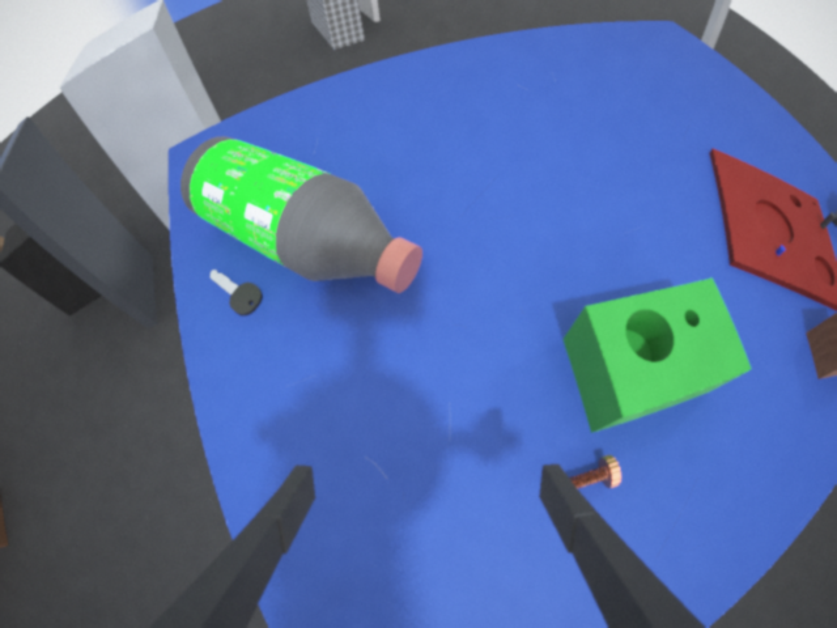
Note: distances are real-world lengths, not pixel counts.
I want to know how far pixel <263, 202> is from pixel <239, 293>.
approximately 7.7 centimeters
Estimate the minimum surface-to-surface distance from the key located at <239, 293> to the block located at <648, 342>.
approximately 20.6 centimeters
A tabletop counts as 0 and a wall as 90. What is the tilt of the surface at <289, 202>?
approximately 17°
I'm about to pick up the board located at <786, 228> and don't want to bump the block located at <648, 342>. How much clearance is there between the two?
approximately 7.9 centimeters
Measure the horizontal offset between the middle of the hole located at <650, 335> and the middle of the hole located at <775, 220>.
approximately 24.3 centimeters
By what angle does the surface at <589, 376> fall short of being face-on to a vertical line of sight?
approximately 90°
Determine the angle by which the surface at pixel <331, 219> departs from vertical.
approximately 59°
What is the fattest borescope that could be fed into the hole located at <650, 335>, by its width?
approximately 3.1 centimeters
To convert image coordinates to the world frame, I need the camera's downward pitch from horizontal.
approximately 64°
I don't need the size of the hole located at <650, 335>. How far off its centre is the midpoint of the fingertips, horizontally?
approximately 13.8 centimeters
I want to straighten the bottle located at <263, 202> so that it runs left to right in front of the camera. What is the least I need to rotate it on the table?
approximately 32°
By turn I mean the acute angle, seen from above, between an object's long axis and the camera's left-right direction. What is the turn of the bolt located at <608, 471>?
approximately 11°
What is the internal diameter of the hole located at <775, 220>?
approximately 5.2 centimeters
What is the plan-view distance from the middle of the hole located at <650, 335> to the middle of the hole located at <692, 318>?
approximately 3.3 centimeters
